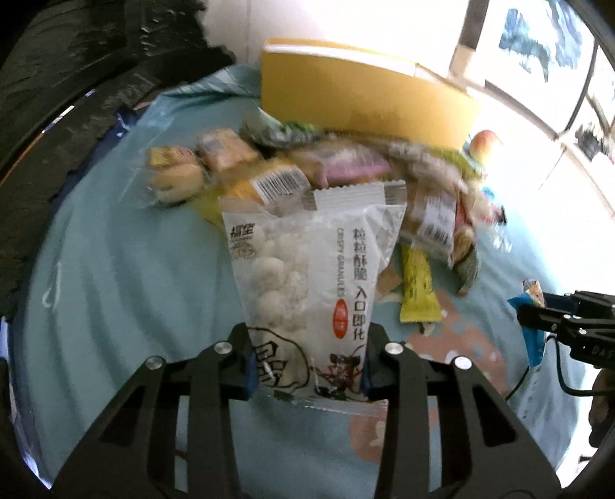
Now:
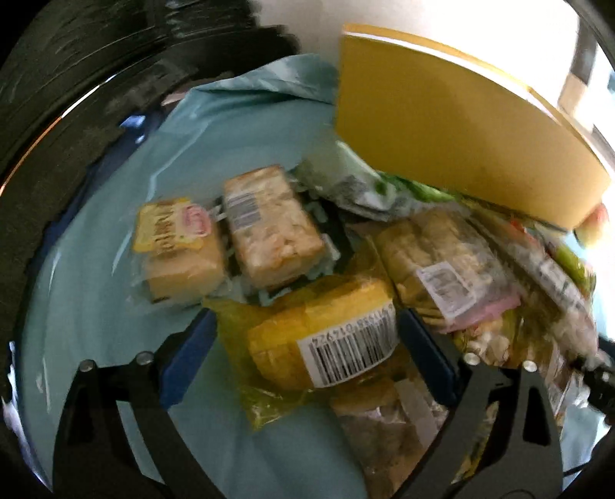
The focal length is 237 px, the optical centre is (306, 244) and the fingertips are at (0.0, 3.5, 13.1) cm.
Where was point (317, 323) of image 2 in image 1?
[258, 175]
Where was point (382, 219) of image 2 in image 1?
[286, 147]
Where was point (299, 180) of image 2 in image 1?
[242, 132]
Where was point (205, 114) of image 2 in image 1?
[173, 111]
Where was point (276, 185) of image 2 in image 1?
[229, 133]
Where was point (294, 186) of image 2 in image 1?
[239, 134]
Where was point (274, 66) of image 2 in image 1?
[218, 74]
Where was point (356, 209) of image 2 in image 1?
[271, 142]
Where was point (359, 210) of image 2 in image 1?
[273, 143]
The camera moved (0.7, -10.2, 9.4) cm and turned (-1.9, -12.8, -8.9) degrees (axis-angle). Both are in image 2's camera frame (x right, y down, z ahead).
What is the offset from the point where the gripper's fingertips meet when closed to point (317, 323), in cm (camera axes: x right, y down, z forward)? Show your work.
Same point in image 1: (258, 175)
Lens distortion: too large to triangulate
Depth by eye ~ 9.0 cm
Right of the camera = (x - centre x) * depth / focal length = (317 - 306) * 9.0 / 237 = 0.4 cm
Down from the camera = (y - centre y) * depth / focal length = (323 - 244) * 9.0 / 237 = 3.0 cm
Offset = (right, down, depth) - fingertips = (0.4, 3.0, 9.0) - (0.0, 3.5, 13.1) = (0.4, -0.5, -4.1) cm
Between the fingers? maybe
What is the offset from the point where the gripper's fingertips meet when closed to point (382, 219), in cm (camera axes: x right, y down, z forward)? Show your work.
Same point in image 1: (286, 147)
Lens distortion: too large to triangulate
Depth by eye ~ 13.6 cm
Right of the camera ~ 4.6 cm
Down from the camera ~ -1.5 cm
Offset = (right, down, depth) - fingertips = (4.6, -1.5, 13.6) - (0.0, 3.5, 13.1) = (4.6, -5.0, 0.5) cm
Between the fingers? no
